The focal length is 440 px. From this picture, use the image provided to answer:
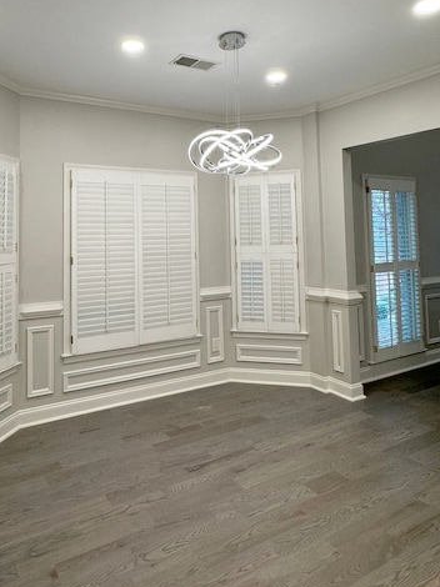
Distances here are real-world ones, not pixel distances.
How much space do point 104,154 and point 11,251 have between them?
49.4 inches

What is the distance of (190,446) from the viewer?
357 cm

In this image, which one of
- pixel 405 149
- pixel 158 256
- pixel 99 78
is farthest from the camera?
pixel 405 149

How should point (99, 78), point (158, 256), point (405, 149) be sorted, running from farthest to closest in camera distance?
point (405, 149)
point (158, 256)
point (99, 78)

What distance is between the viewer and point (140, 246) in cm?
426

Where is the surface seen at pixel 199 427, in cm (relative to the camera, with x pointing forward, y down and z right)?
(389, 104, -20)

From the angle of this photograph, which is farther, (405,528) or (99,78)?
(99,78)

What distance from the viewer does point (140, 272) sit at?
4296 mm

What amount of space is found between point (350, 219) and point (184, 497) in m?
2.89

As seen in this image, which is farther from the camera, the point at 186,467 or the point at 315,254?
the point at 315,254

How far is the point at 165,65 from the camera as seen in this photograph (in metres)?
3.07

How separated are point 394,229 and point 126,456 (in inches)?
150

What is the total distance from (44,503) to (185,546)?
0.91 m

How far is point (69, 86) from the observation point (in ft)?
11.2

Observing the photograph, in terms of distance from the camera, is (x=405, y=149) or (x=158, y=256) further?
(x=405, y=149)

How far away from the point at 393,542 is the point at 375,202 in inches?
136

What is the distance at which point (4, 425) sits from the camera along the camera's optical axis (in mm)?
3588

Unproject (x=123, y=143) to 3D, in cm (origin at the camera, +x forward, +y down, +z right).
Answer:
(403, -148, -95)

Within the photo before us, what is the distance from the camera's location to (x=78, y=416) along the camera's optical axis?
4.05m

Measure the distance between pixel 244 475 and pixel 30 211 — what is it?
102 inches

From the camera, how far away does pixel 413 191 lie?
215 inches

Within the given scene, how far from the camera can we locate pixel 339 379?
15.5ft

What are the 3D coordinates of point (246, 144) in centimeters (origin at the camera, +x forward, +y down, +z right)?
(268, -96, 17)
